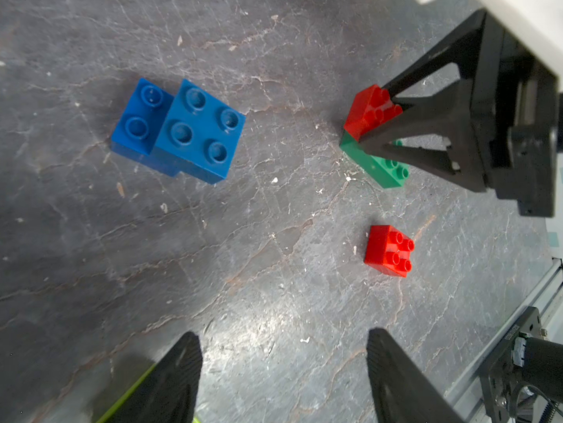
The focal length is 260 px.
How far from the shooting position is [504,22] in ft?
0.306

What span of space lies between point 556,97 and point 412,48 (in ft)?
0.764

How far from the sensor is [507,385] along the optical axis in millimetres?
322

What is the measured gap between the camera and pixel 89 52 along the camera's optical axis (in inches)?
4.93

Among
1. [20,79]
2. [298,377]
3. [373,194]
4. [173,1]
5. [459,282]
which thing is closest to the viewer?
[20,79]

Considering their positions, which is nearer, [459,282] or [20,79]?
[20,79]

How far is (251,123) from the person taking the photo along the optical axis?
0.171 m

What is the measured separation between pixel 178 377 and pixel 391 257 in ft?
0.564

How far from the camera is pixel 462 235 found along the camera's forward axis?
1.042ft

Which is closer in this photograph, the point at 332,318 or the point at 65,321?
the point at 65,321

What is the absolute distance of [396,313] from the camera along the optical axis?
0.784 ft

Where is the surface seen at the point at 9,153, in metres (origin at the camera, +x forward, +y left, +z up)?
(0.108, 0.114, 0.023)

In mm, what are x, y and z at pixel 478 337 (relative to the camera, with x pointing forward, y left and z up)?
(320, -234, -139)

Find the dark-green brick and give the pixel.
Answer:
[380, 166]

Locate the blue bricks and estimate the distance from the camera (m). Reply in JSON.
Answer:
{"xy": [179, 129], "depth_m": 0.108}

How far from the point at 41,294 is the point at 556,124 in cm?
21.4

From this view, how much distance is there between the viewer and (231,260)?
15.8 cm

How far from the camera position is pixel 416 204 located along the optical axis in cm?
26.9

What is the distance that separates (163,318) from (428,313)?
248 millimetres
